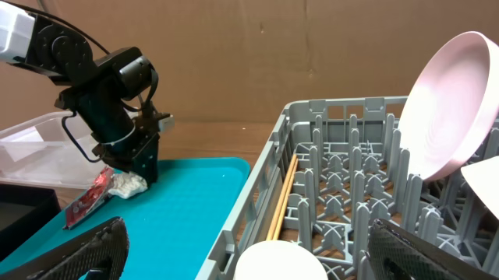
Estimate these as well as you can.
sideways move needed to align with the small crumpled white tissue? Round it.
left: 22 cm
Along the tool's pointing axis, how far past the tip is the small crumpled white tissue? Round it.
around 30 cm
